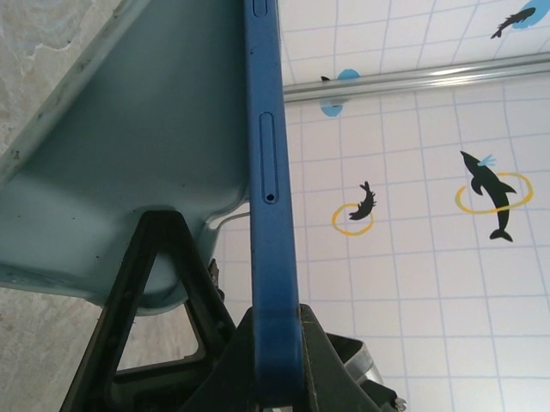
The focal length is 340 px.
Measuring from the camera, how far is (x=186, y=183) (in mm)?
123

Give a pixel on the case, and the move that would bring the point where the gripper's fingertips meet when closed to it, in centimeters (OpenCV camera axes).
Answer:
(129, 172), offset (-5.1, -4.5, 1.9)

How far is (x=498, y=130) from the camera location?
2.175 ft

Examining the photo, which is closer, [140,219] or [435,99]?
[140,219]

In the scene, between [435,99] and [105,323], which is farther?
[435,99]

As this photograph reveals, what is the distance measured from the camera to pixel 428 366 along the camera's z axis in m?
0.59

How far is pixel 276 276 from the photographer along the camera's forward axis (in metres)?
0.07

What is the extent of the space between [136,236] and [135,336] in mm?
367

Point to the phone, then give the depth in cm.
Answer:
[271,197], 7.4 cm

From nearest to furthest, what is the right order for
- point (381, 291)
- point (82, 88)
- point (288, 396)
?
point (288, 396) < point (82, 88) < point (381, 291)

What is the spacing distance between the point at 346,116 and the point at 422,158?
18.2 centimetres

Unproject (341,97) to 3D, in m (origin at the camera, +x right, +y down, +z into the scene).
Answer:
(0.148, -0.242, 0.737)

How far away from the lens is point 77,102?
9.9 centimetres

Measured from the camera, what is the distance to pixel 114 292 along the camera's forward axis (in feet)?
0.37

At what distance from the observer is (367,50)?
0.65 metres

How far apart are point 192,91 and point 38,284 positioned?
81mm

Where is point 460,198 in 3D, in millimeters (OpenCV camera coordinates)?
(360, -17, 647)

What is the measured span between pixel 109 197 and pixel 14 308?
237 mm

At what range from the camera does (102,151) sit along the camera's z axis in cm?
10.8
